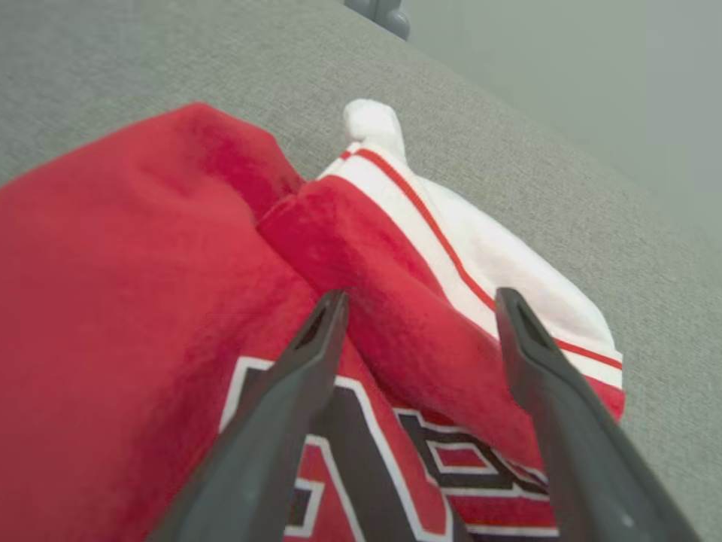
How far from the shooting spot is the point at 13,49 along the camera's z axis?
0.555ft

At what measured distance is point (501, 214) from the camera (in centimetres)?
19.7

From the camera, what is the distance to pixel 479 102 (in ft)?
0.837

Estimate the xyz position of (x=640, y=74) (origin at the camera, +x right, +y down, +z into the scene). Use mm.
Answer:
(354, -251, 422)

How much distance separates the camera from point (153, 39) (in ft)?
0.629

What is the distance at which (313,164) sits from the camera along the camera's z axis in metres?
0.178

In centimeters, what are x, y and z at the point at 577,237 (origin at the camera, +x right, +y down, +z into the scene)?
(13.0, -2.0, 20.8)

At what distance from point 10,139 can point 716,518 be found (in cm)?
34.4

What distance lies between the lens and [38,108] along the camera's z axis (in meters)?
0.159

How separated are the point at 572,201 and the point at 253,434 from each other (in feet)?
0.770

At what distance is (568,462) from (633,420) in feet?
0.468

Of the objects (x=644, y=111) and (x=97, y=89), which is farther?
(x=644, y=111)

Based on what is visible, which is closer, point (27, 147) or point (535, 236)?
point (27, 147)

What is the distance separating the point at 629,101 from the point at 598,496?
1.888 feet

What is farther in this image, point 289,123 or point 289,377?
point 289,123

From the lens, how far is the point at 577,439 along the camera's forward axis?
6.0cm

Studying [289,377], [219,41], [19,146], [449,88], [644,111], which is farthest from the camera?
[644,111]

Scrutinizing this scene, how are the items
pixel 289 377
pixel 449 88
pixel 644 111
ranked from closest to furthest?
1. pixel 289 377
2. pixel 449 88
3. pixel 644 111

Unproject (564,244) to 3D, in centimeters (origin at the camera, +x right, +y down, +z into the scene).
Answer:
(11.8, -1.5, 20.2)

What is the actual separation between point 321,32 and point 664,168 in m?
0.530

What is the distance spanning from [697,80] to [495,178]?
1.371 ft

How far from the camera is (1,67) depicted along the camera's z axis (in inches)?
6.45

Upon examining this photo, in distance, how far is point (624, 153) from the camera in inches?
19.66
